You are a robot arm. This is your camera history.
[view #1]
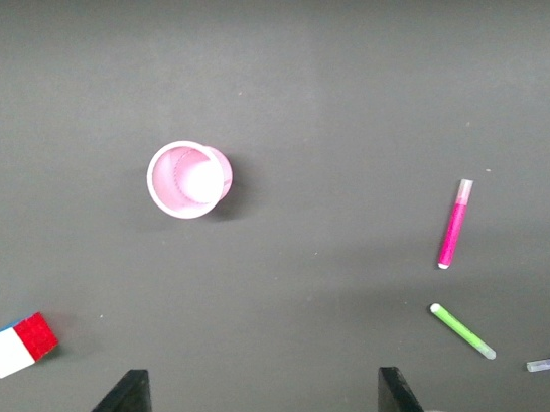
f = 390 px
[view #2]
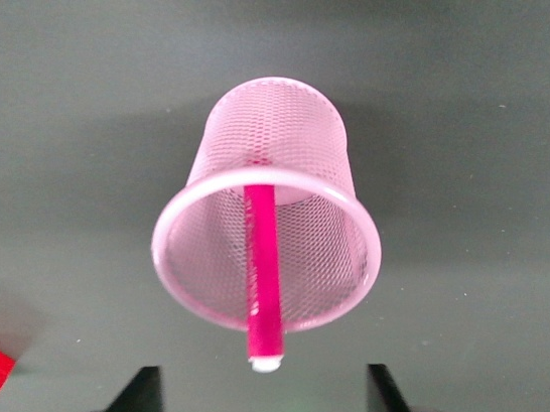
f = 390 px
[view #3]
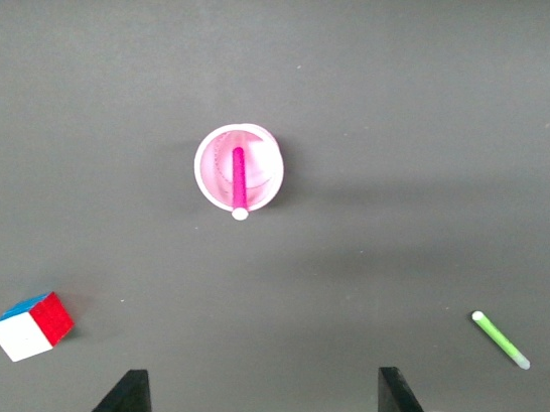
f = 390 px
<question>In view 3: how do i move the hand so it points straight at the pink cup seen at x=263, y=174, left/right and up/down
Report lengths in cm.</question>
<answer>2.4 cm left and 12.3 cm up</answer>
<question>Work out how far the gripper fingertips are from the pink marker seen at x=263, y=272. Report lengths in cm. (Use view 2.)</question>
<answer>5.1 cm</answer>
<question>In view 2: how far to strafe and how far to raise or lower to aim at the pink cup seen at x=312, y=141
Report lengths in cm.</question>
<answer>1.9 cm right and 10.4 cm up</answer>
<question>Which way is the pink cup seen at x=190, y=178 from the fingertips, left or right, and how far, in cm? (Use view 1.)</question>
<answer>13.0 cm left</answer>
